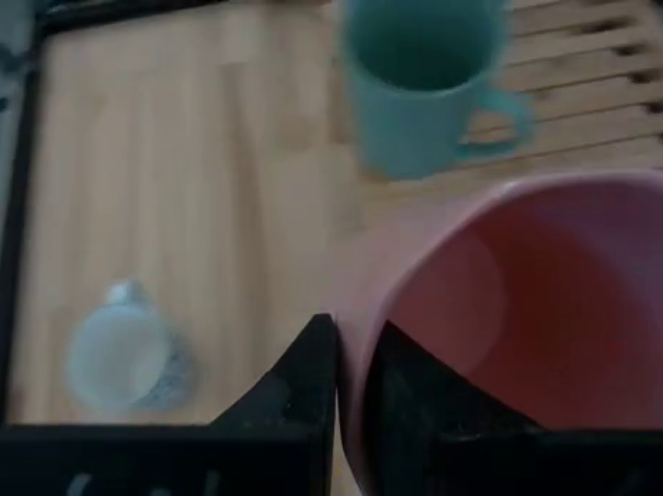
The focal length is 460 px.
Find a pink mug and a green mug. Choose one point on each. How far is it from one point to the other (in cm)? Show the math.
Pink mug: at (572, 283), depth ≈ 14.3 cm
Green mug: at (424, 44), depth ≈ 29.2 cm
Gap across the image ≈ 14.5 cm
Depth gap = 29.2 − 14.3 = 14.9 cm
Distance = √(gap across the image² + depth gap²) = √(14.5² + 14.9²) = 20.8 cm
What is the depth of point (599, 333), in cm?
13.7
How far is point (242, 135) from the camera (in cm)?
55.3
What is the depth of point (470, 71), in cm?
28.6
